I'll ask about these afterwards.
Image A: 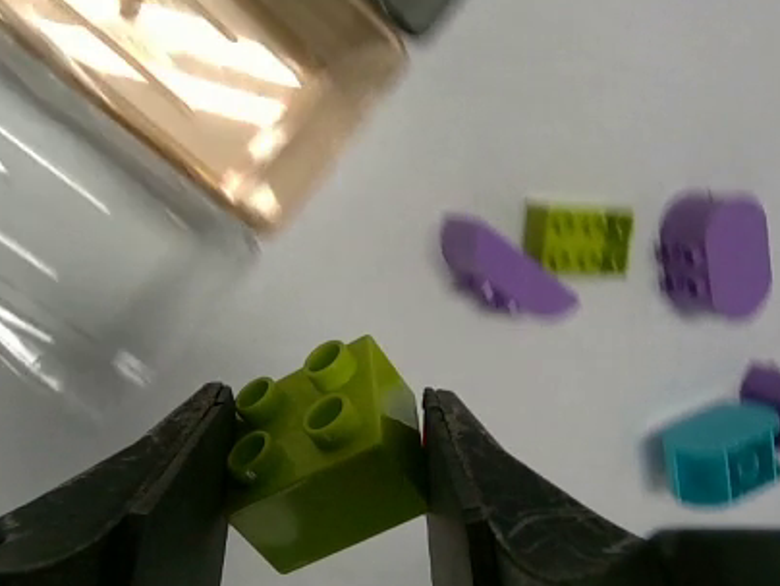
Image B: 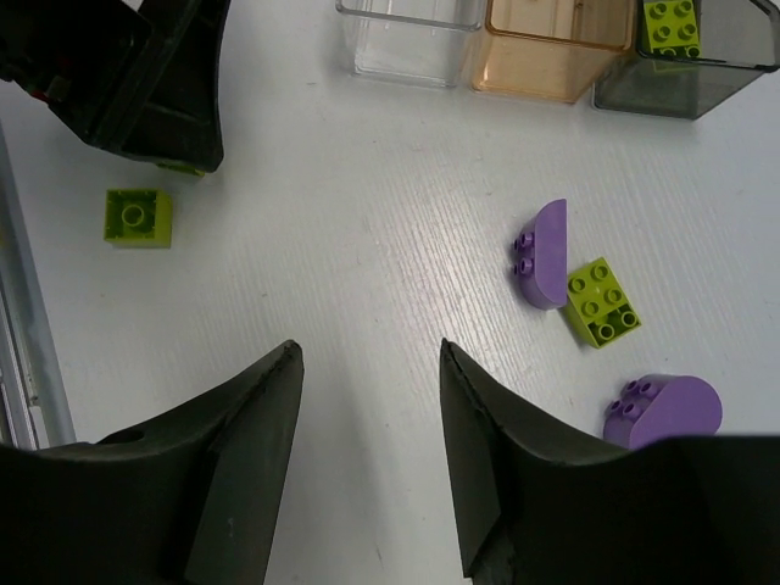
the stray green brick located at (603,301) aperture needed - 36 mm
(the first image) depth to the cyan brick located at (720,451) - 375 mm
